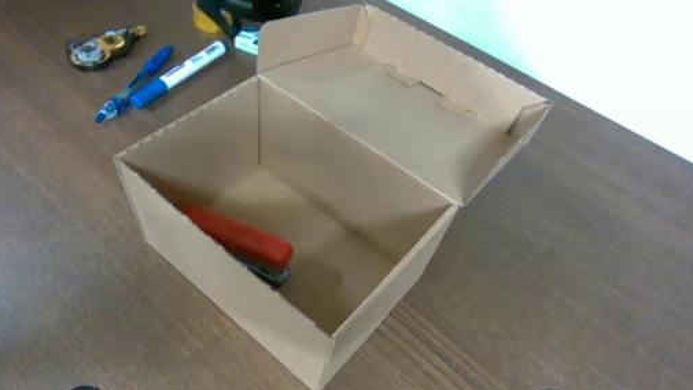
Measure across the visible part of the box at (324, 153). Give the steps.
Real span ≈ 29.5 cm
Edges: (202, 290), (429, 36)
Apparent span = √((429 - 202)² + (290 - 36)²) = 341 px
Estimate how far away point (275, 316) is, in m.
0.278
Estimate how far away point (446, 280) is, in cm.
38.5
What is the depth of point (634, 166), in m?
0.493
